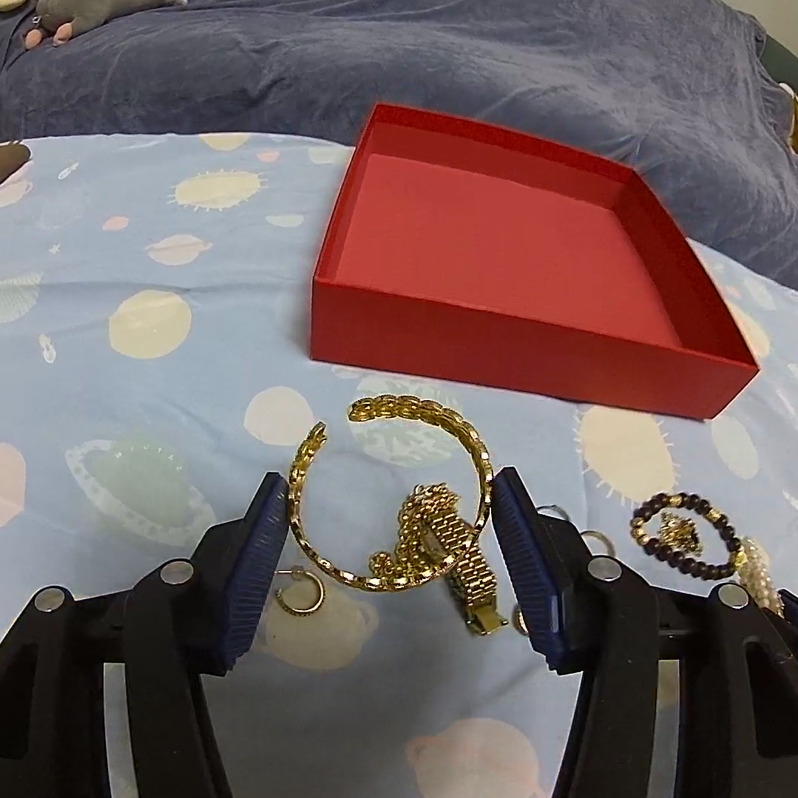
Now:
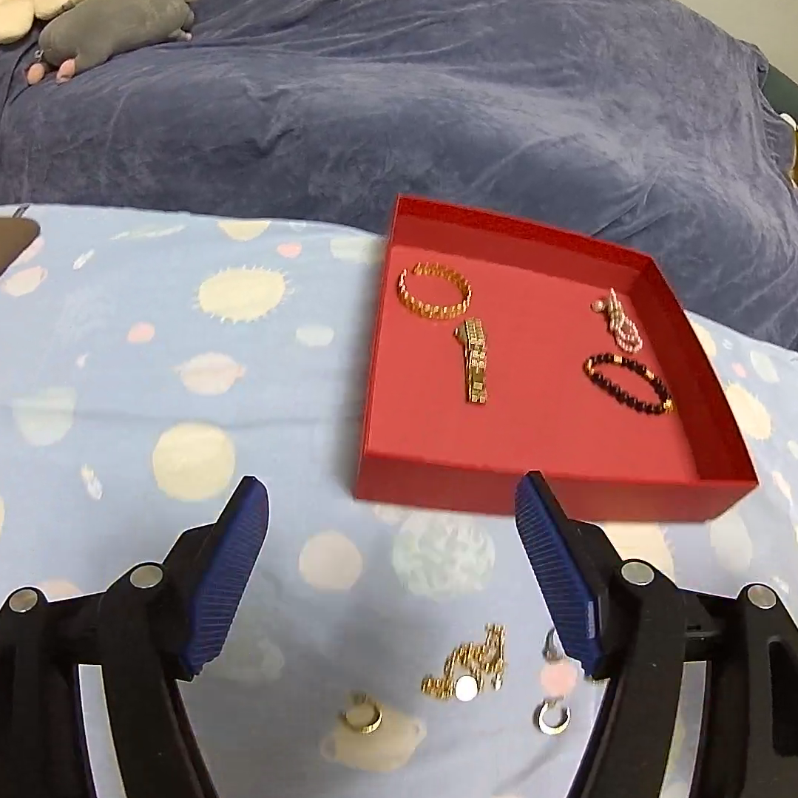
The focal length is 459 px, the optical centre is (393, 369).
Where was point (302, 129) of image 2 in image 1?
[293, 78]
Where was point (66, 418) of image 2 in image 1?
[31, 294]
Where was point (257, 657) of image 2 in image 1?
[187, 517]
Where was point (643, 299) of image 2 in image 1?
[628, 210]
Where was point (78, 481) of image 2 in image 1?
[34, 349]
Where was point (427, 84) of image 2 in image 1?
[418, 38]
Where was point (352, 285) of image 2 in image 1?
[326, 183]
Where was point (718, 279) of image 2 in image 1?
[714, 233]
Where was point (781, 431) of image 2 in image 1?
[780, 352]
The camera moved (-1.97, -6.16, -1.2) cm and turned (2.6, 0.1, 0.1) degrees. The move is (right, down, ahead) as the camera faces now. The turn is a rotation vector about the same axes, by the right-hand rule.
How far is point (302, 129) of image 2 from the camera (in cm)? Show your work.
In image 1: (293, 78)
Lens distortion: too large to triangulate
Depth by eye ≈ 69.1 cm
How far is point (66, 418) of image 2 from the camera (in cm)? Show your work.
In image 1: (31, 294)
Lens distortion: too large to triangulate
Depth by eye ≈ 21.5 cm
